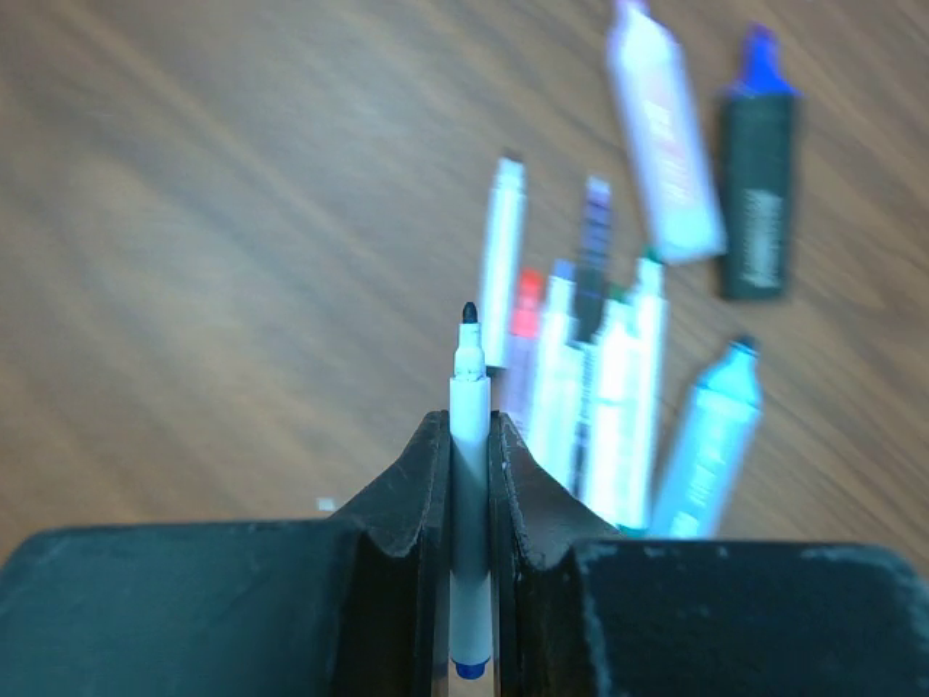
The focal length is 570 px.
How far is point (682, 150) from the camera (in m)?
0.20
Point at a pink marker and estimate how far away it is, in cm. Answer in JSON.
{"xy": [646, 68], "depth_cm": 20.5}
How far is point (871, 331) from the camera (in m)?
0.21
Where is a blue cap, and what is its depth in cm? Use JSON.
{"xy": [466, 671], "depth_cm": 12.0}
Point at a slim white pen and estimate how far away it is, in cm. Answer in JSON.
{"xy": [469, 385], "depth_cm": 12.2}
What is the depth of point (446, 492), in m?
0.09
